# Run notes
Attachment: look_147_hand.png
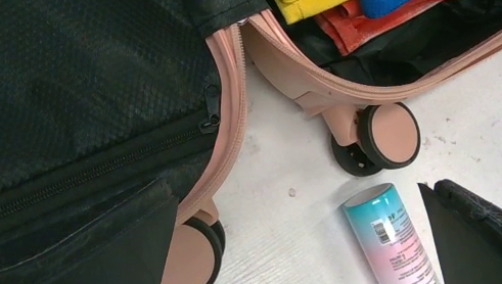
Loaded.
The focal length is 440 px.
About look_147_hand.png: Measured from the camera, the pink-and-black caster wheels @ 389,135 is 319 millimeters away.
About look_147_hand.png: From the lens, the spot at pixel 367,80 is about 287 millimeters away.
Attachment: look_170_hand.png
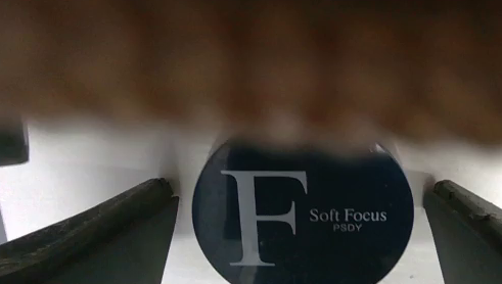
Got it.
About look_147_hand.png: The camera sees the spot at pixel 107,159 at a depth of 253 millimeters.
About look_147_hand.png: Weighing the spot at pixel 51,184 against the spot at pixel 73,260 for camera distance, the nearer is the spot at pixel 73,260.
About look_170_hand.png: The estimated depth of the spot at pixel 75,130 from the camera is 155 millimeters.
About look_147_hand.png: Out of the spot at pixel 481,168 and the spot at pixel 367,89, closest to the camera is the spot at pixel 367,89.
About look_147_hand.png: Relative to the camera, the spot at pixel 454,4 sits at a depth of 366 millimeters.
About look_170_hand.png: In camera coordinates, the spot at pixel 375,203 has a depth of 121 millimeters.
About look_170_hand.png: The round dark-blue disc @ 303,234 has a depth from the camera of 127 millimeters.
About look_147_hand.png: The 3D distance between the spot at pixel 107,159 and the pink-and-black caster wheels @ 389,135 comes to 192 millimeters.
